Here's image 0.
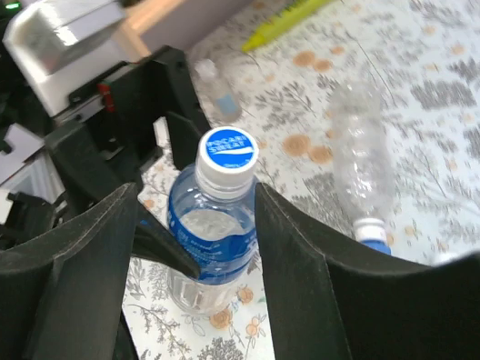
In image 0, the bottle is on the right.
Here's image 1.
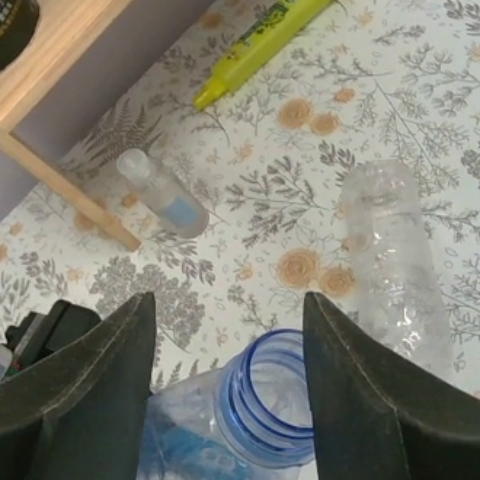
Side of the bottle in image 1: left.
